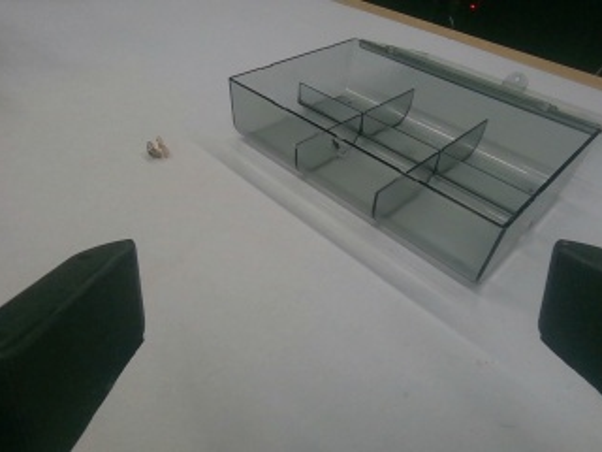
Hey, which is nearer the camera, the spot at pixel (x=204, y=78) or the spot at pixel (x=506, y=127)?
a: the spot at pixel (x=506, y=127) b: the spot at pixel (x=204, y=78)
a
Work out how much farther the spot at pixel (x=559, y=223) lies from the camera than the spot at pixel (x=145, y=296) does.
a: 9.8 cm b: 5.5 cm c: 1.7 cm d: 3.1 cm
b
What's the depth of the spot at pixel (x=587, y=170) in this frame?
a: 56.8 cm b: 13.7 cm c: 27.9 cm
c
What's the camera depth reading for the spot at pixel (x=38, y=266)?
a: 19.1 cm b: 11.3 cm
a
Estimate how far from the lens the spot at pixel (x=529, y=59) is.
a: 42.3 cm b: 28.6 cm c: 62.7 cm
a
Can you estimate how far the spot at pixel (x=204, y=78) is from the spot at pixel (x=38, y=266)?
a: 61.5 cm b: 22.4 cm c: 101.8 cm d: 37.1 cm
b
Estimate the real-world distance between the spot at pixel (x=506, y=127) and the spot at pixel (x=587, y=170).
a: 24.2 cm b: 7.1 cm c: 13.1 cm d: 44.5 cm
b
